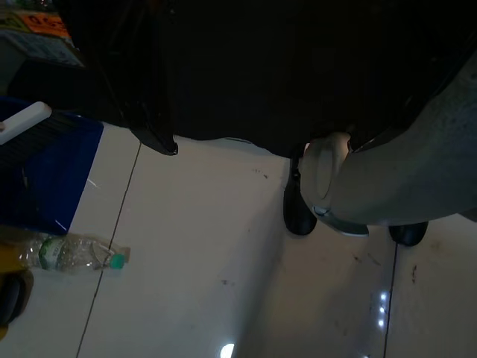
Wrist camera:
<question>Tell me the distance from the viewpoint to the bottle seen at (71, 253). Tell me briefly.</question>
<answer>Around 582 mm.</answer>
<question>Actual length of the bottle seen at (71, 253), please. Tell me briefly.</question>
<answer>About 214 mm, I think.</answer>
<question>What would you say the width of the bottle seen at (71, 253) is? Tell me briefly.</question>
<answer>Close to 72 mm.</answer>
